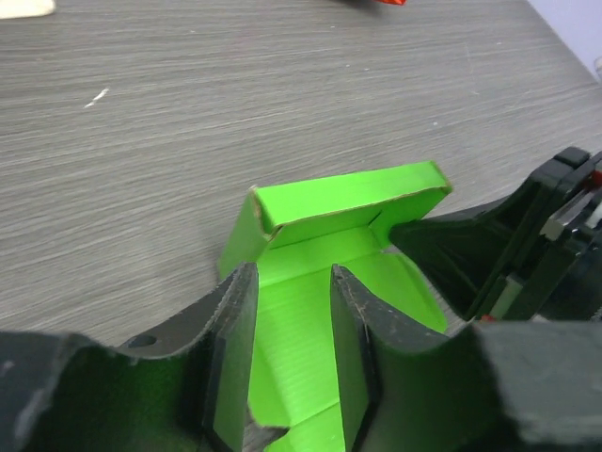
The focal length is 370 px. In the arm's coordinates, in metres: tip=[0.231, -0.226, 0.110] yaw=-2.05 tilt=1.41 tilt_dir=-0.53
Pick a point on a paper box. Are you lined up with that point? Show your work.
Paper box: pixel (310, 209)
Spot straight below the gripper: (248, 331)
Offset right in the image ~ 0.011 m
Offset up in the image ~ 0.037 m
Image right, in the arm's axes = (cos(yaw), sin(yaw)) = (cos(-2.05), sin(-2.05)) = (-0.461, -0.887)
Image up, in the arm's axes = (-sin(yaw), cos(yaw)) = (0.887, -0.461)
Move = offset right * image right + offset up * image up = 0.011 * (-0.461, -0.887) + 0.037 * (0.887, -0.461) = (0.028, -0.027) m
Target = tip + move = (0.231, -0.226) + (0.028, -0.027) = (0.259, -0.253) m
Length of the move = sqrt(0.028**2 + (-0.027)**2) = 0.039 m
Lined up (within 0.02 m)? 0.039 >= 0.02, so no
